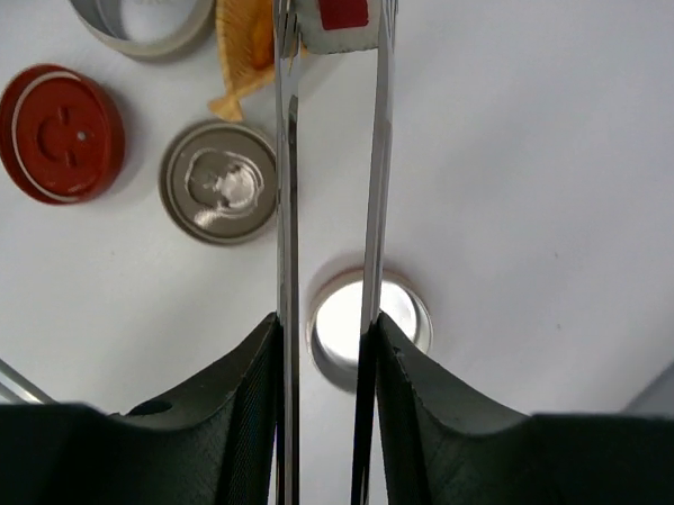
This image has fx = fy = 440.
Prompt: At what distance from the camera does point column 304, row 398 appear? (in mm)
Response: 448 mm

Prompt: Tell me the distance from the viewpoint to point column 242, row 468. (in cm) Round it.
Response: 8 cm

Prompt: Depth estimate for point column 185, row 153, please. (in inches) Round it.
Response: 16 in

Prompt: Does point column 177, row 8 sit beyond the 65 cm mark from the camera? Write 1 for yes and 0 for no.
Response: 0

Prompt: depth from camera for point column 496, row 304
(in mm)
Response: 443 mm

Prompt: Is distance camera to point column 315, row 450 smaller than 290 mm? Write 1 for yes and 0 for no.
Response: 0

